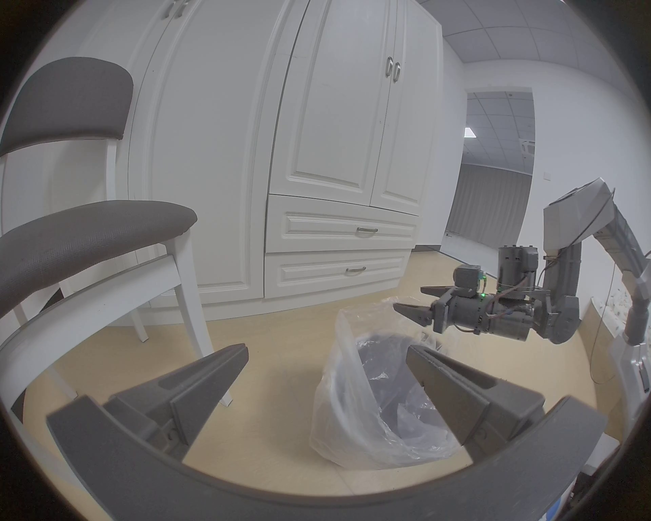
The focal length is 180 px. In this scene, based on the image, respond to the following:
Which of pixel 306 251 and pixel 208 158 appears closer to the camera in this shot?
pixel 208 158

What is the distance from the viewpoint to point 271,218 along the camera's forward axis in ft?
1.661

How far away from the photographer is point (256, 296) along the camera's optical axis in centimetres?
59.8

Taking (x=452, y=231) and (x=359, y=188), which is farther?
(x=452, y=231)

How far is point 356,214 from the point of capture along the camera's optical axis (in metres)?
0.648

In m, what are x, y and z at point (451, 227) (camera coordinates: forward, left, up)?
(5.167, -4.321, 1.154)

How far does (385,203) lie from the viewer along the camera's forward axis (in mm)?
710

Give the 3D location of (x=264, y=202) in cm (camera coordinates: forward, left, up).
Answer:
(48.5, 17.6, 17.2)

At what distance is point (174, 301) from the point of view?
0.453 meters

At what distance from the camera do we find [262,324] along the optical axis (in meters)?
0.603

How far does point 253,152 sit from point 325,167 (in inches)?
9.02

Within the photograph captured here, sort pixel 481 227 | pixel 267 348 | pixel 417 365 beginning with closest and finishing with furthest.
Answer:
1. pixel 417 365
2. pixel 267 348
3. pixel 481 227

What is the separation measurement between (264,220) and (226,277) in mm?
222

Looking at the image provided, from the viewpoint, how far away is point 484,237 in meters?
4.358

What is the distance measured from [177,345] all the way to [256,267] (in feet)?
1.216

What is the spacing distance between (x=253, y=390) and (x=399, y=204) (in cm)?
87.9

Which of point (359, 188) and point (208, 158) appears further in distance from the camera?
point (359, 188)

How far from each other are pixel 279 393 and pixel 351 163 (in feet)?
2.408

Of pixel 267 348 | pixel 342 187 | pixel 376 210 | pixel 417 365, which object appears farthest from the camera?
pixel 376 210

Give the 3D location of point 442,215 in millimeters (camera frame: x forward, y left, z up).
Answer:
(2006, -1536, 593)

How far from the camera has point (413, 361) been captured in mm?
84

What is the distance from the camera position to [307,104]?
1.353 feet

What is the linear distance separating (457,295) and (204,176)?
61.8 cm
